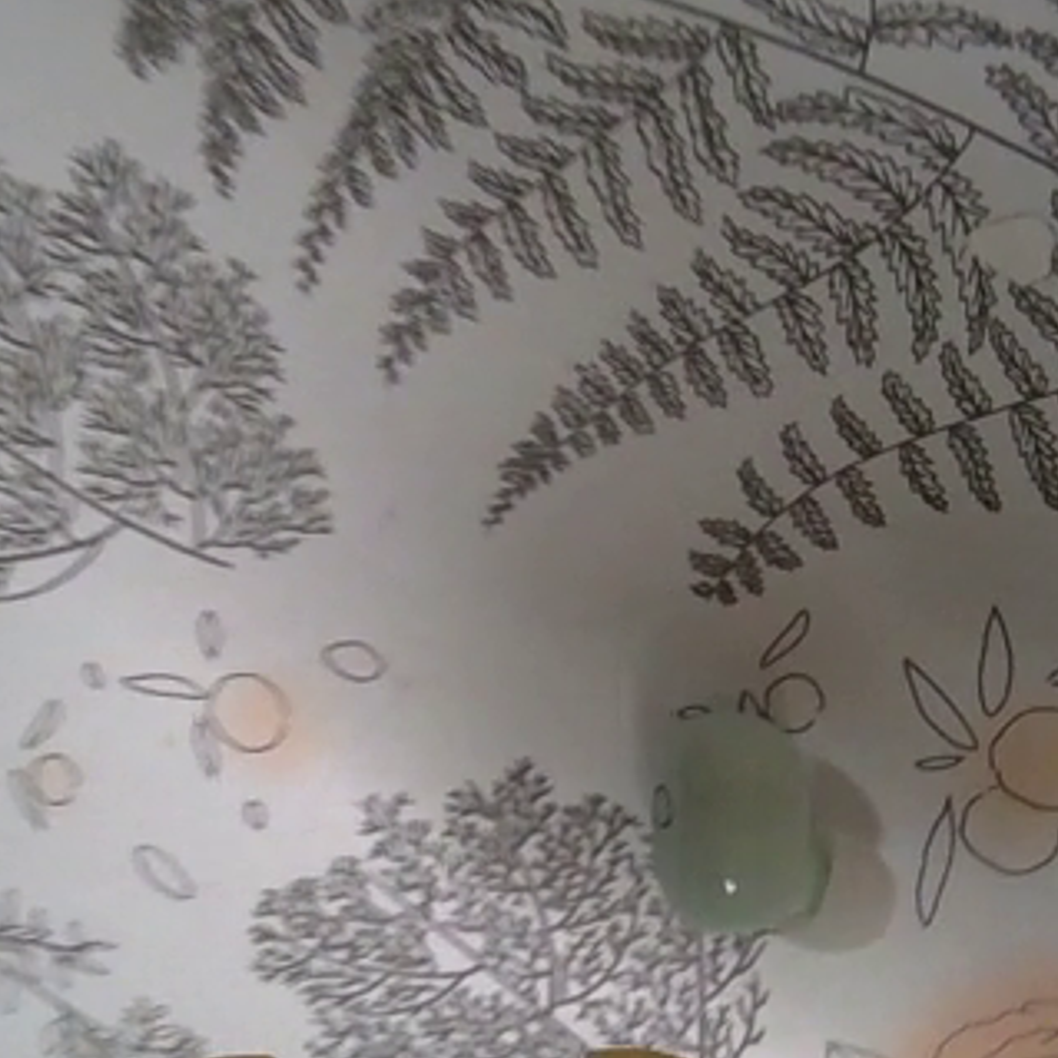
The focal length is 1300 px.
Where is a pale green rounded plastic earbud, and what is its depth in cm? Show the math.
Pixel: (734, 837)
Edges: (732, 706), (747, 931)
Size in the image = √((747 - 732)² + (931 - 706)²) = 225 px
Actual size ≈ 2.2 cm
Depth = focal length · actual size / size in the image = 1300 · 2.2 / 225 = 12.7 cm
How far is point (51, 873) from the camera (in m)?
0.152
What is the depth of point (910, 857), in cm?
13.0
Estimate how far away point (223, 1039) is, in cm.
15.2
